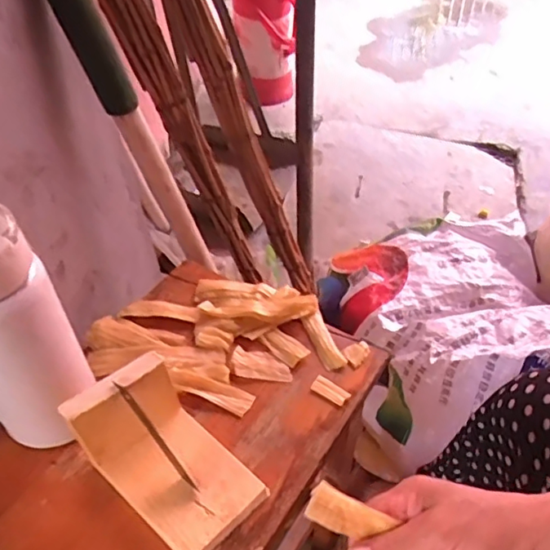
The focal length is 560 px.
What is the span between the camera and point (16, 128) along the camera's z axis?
1.507ft

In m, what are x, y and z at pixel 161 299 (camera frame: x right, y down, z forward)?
(-0.108, 0.027, 0.570)

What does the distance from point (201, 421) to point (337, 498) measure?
18.0 centimetres

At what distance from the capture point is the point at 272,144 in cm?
134.2

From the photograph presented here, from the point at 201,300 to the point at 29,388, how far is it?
19.5cm

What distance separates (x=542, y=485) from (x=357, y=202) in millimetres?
942

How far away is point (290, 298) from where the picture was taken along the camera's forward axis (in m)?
0.546

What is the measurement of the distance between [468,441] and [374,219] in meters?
0.773

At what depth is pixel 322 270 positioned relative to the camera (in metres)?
1.019

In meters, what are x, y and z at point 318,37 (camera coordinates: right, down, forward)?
(0.146, -0.718, 1.836)

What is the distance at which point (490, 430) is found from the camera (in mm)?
479

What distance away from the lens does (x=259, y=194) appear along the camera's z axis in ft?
2.788

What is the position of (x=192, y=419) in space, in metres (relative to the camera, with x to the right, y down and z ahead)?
(-0.065, 0.117, 0.451)

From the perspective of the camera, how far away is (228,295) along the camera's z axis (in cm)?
55.9

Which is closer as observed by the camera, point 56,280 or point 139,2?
point 56,280

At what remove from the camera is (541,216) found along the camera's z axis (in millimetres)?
1268

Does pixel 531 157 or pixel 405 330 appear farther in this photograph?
pixel 531 157

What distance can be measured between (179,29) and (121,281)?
1.066ft

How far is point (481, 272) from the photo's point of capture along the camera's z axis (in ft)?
2.787

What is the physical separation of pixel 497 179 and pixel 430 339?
0.773 metres

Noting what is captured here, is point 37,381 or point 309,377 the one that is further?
point 309,377

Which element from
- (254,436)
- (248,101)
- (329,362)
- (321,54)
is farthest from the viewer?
(321,54)

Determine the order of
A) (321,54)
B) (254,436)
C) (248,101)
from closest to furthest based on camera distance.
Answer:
(254,436) → (248,101) → (321,54)
